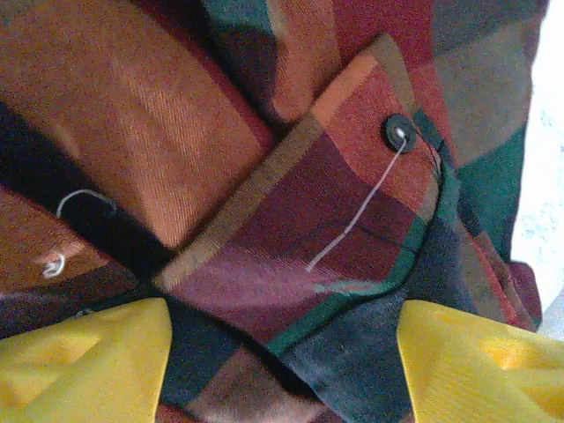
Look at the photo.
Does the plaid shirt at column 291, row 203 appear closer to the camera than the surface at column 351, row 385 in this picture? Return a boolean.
true
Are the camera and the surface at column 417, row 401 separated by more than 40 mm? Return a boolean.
true
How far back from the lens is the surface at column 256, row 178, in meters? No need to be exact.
Depth: 0.09 m.
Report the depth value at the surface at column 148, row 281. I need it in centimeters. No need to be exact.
It's 9 cm away.
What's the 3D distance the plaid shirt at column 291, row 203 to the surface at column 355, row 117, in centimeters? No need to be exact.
Best guess: 3 cm.
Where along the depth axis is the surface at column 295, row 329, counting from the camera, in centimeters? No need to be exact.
Maybe 10 cm.
